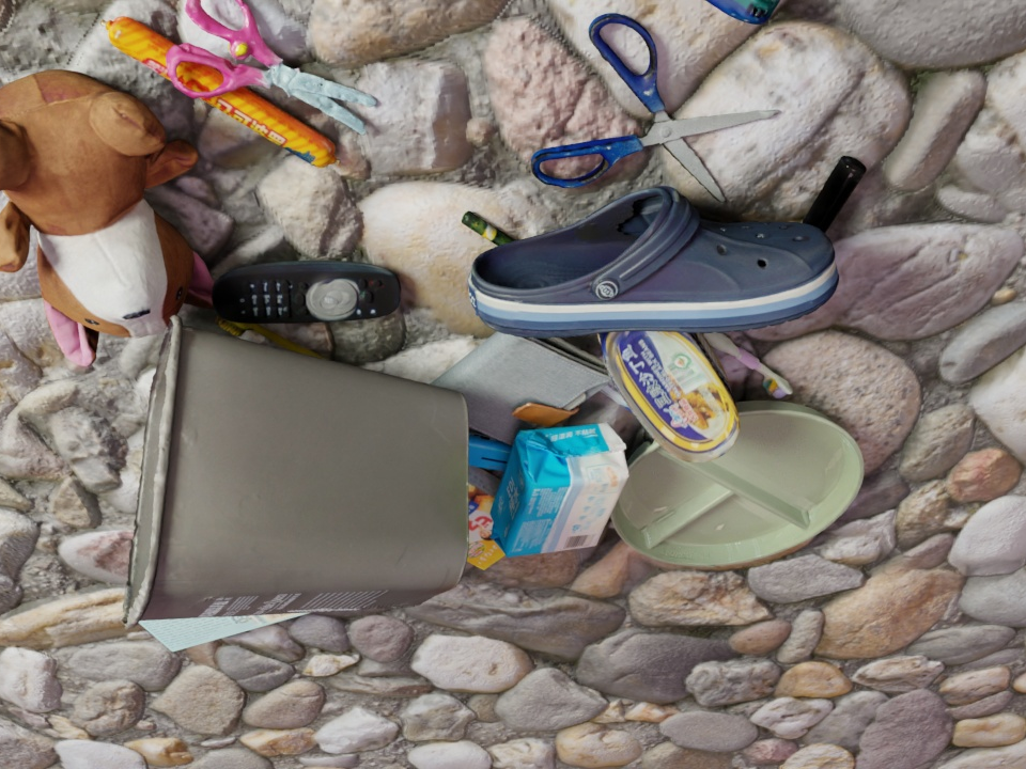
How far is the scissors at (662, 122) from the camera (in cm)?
65.9
